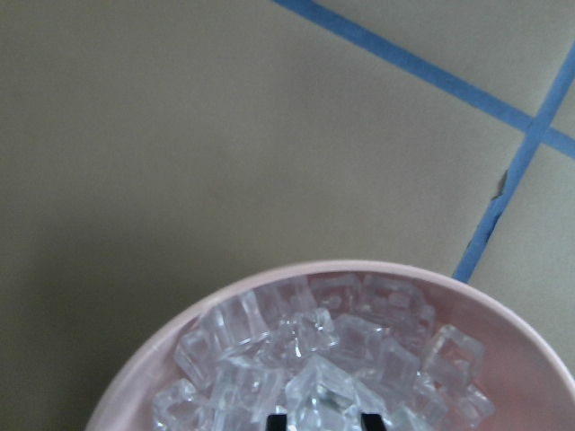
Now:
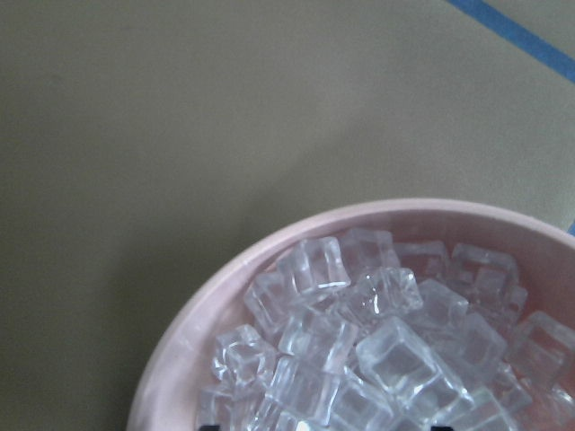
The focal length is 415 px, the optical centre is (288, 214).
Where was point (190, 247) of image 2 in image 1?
[120, 303]
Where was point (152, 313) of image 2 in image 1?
[92, 372]
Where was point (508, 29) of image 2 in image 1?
[396, 55]
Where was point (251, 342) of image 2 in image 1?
[189, 396]
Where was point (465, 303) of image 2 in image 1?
[380, 329]
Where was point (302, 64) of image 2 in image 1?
[204, 110]
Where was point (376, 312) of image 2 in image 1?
[298, 356]
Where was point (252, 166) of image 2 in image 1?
[169, 216]
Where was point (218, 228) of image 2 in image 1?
[145, 281]
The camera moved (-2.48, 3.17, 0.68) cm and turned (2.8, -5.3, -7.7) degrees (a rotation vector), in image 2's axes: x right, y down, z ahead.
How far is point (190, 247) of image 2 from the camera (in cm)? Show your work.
Match in image 1: (120, 303)
Lens distortion: small
Without the rotation = (120, 303) rotated by (-2.8, 5.3, 7.7) degrees = (150, 301)
Shift in y = 301 − 247 = 54 px
Pixels from centre = 301 − 214 = 87 px
Depth = (focal length × move down − pixels from centre × move ahead) ÷ shift = (415 × 3.17 − 87 × 0.68) ÷ 54 = (1315.55 − 59.16) ÷ 54 = 1256.39 ÷ 54 = 23.3 cm
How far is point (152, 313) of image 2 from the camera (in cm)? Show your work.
Match in image 1: (92, 372)
Lens distortion: small
Without the rotation = (92, 372) rotated by (-2.8, 5.3, 7.7) degrees = (114, 364)
Shift in y = 364 − 313 = 51 px
Pixels from centre = 364 − 214 = 150 px
Depth = (focal length × move down − pixels from centre × move ahead) ÷ shift = (415 × 3.17 − 150 × 0.68) ÷ 51 = (1315.55 − 102) ÷ 51 = 1213.55 ÷ 51 = 23.8 cm
